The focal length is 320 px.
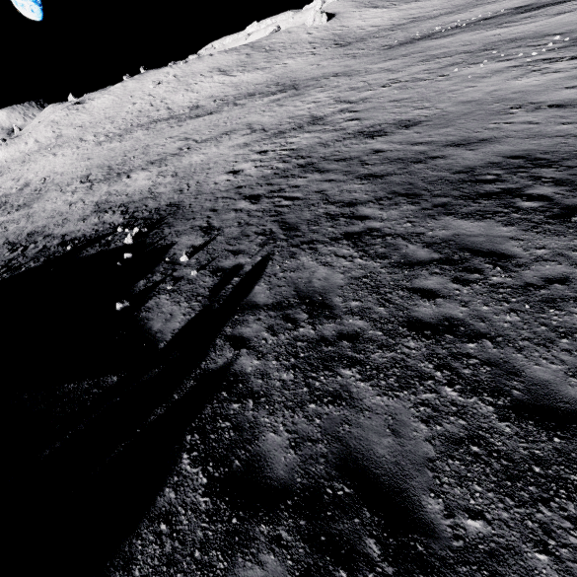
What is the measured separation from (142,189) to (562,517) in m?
24.3

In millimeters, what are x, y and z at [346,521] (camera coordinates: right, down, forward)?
(682, 2727, 3799)

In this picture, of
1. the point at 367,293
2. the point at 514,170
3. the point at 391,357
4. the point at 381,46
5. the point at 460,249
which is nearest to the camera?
the point at 391,357

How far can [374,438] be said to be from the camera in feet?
14.8

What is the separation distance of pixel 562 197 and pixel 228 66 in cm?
5900

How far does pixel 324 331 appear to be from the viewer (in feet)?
21.2

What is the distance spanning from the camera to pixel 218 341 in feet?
22.6

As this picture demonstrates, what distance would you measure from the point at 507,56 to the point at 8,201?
49.0 m

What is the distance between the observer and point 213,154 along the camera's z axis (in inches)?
931

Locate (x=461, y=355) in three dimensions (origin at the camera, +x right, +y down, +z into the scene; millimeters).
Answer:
(2858, 1108, 5321)

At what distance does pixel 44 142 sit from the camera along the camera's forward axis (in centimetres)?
5245

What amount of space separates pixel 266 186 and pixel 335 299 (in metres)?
9.44

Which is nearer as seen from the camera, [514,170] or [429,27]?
[514,170]

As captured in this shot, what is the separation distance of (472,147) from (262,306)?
1098 cm

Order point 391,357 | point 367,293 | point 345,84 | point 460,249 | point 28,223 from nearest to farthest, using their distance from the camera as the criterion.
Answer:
point 391,357 → point 367,293 → point 460,249 → point 28,223 → point 345,84

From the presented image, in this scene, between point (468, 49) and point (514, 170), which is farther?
point (468, 49)

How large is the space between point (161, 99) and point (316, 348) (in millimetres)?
56939

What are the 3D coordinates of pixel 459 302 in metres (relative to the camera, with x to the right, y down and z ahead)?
(3.38, 0.27, 6.33)

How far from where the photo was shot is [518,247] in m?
7.17

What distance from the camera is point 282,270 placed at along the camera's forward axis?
340 inches

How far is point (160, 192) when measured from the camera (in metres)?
19.6

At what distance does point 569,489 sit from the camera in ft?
11.9

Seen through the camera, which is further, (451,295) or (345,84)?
(345,84)
